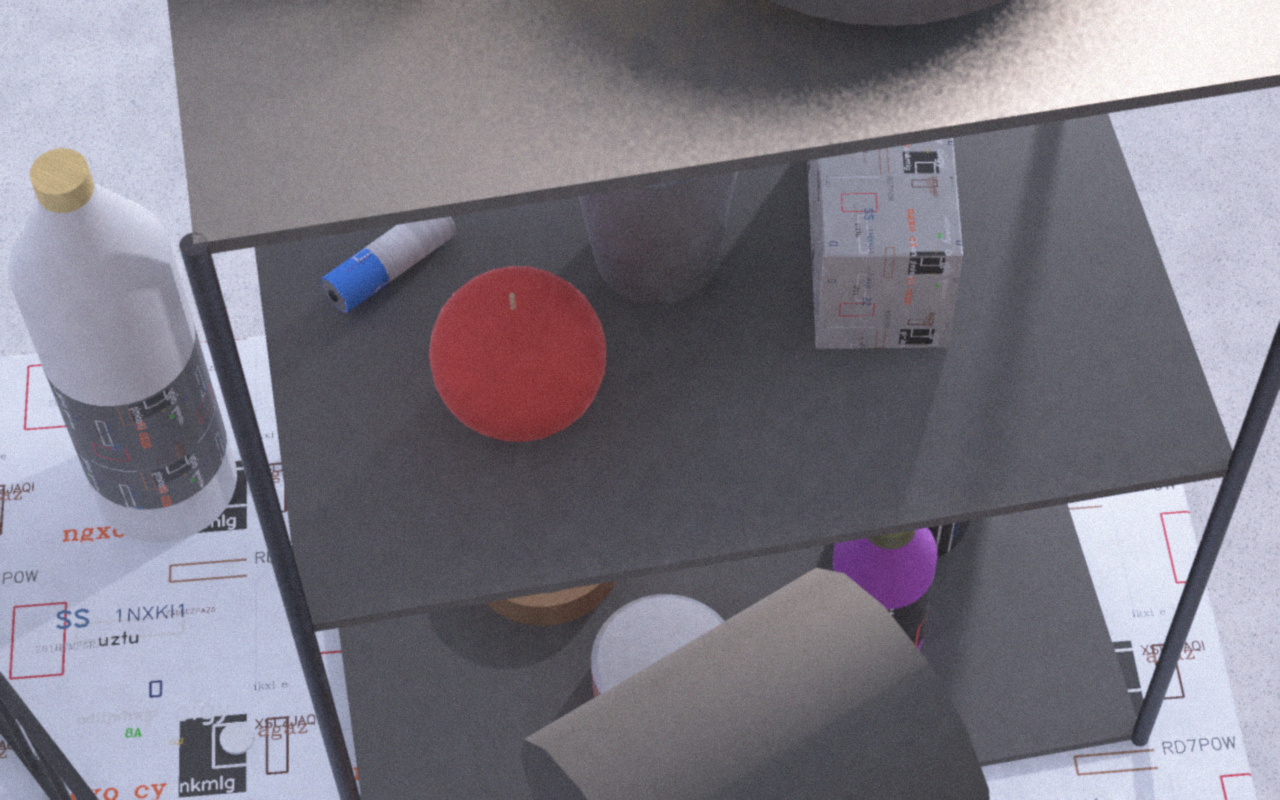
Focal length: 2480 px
For this image, determine the depth of the bottle near (121,354). Give it in feet. A rough figure will do. Tell me briefly. It's 4 feet away.
The battery near (385,260) vs the coin near (237,738): is the first one nearer the camera? True or false? true
Give me the range from the camera to the box near (885,247). Give it in feet. A rough figure will do. Tell me briefly. I'd estimate 4 feet.
i need the depth for the spot at pixel (989,585)
Give it in feet. A rough figure will do. Tell me briefly. I'd say 5 feet.
Tell me how far into the scene the spot at pixel (205,475) sits, measured from the camera. Give it in feet. A rough figure will do. Tell me briefly. I'd say 5 feet.
please estimate depth for the spot at pixel (1273,154)
Give it in feet. A rough figure will do. Tell me briefly. Close to 8 feet.
So how far away from us is the spot at pixel (749,55) in this picture, in feet? A rough figure will do. Tell me briefly. Close to 3 feet.
distance from the spot at pixel (734,752) to the bottle near (121,354), in feet? A rough figure will do. Tell me briefly. Around 2 feet, point to point.
